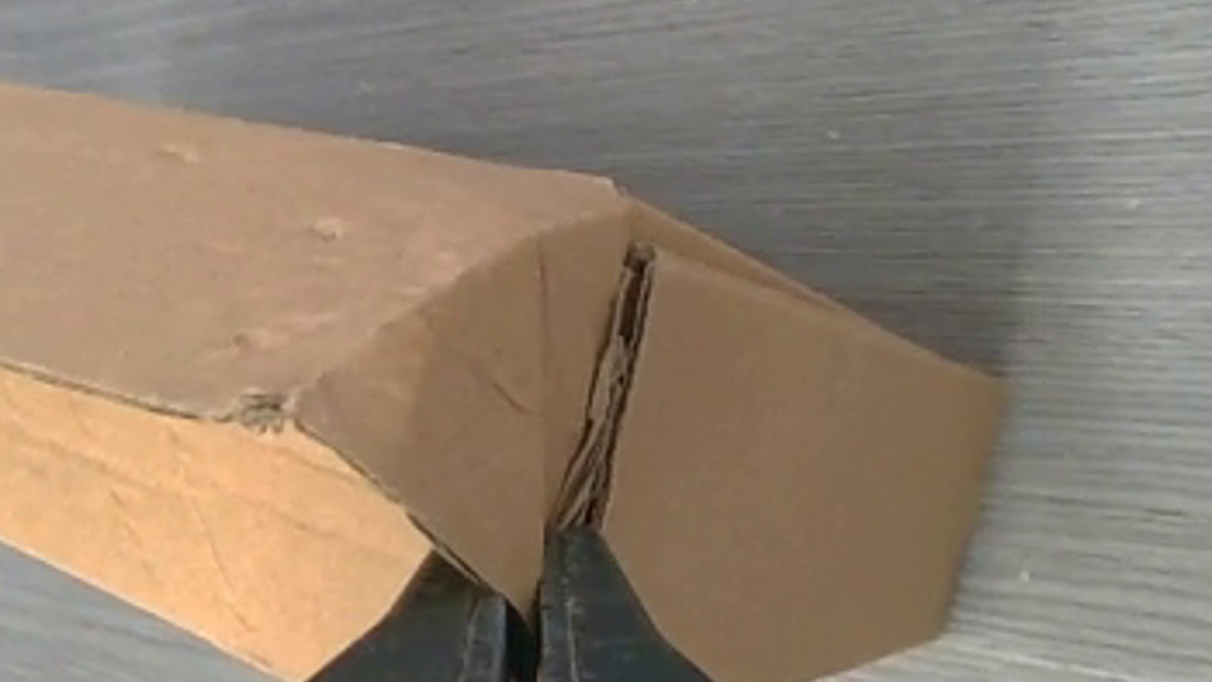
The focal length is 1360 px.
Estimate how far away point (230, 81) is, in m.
0.423
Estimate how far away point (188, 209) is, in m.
0.151
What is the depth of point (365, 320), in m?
0.121
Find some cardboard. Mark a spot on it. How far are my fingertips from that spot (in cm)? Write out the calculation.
Where the fingertips would meet: at (523, 554), depth ≈ 14.9 cm
Cardboard: at (223, 365), depth ≈ 11.8 cm
Ahead = object depth - fingertip depth = 11.8 - 14.9 = -3.1 cm
Right of the fingertips ≈ -2.6 cm
Down from the fingertips ≈ -2.0 cm
Distance = √(ahead² + right² + down²) = √((-3.1)² + (-2.6)² + (-2.0)²) = 4.5 cm
